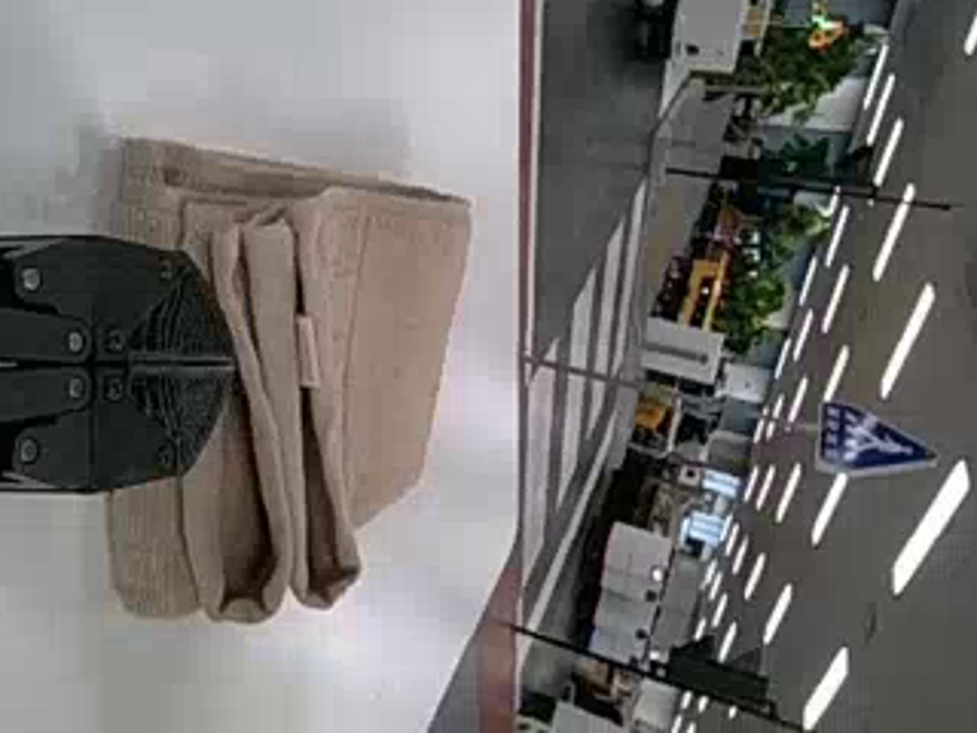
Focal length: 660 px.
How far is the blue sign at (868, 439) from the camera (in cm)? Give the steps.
Physical size ≈ 41.6 cm
Edges: (819, 439), (917, 439)
Apparent size = 917 − 819 = 98 px
Depth = focal length × physical size ÷ apparent size = 660 × 41.6 ÷ 98 = 280.2 cm
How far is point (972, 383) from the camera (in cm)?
453.0
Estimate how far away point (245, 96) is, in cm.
27.2
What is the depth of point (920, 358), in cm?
562.9
